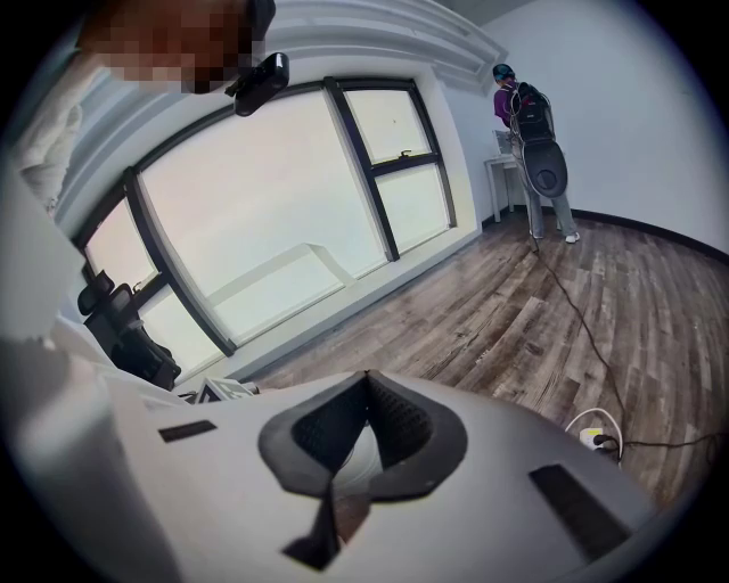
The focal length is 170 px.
Tell which is farther away: the point at x=513, y=274 or the point at x=443, y=211. The point at x=443, y=211.
need distance the point at x=322, y=232 to the point at x=513, y=274
Measure in cm. Write numbers in words. One hundred forty-two centimetres.
What's the camera depth reading for the point at x=253, y=238 (cm)? Write numbers in words. One hundred eleven centimetres.
